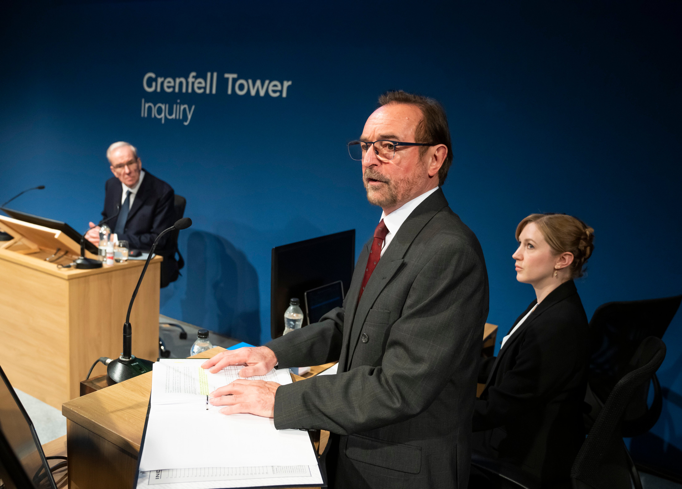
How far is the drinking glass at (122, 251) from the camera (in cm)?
329.7
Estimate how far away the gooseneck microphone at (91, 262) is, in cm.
304.3
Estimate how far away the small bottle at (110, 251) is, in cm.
315.6
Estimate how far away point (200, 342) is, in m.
1.96
